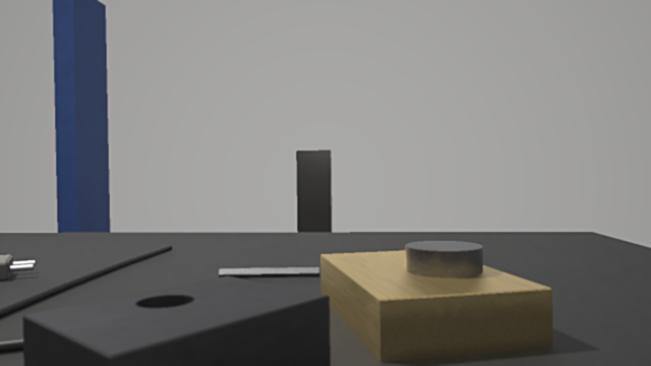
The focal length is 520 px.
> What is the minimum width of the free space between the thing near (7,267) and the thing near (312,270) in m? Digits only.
0.138
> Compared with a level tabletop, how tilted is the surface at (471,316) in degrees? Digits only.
90
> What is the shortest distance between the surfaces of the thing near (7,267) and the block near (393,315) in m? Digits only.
0.221
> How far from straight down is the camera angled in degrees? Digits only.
89
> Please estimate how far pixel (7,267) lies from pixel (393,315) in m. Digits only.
0.302
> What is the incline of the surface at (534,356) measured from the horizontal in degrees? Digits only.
0
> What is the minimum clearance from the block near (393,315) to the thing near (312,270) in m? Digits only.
0.052
